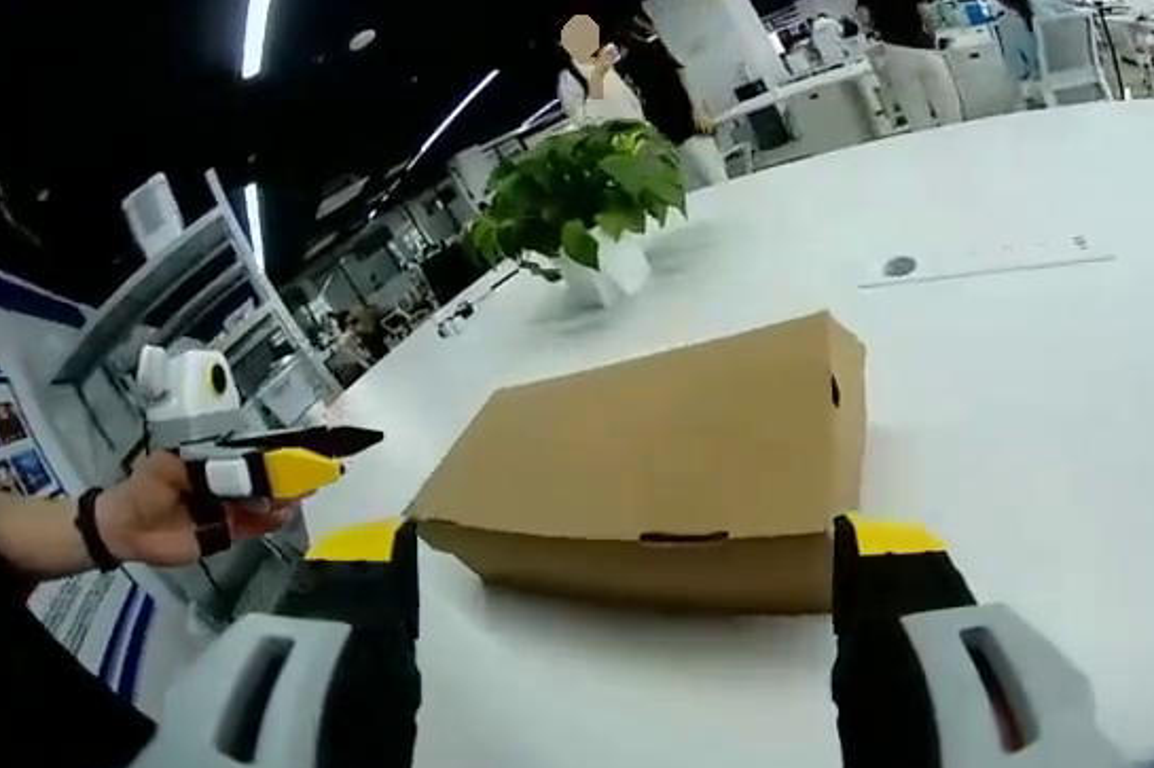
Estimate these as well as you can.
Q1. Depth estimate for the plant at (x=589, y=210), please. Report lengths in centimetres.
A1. roughly 61.7 cm

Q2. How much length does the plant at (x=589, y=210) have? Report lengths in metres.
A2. roughly 0.347 m

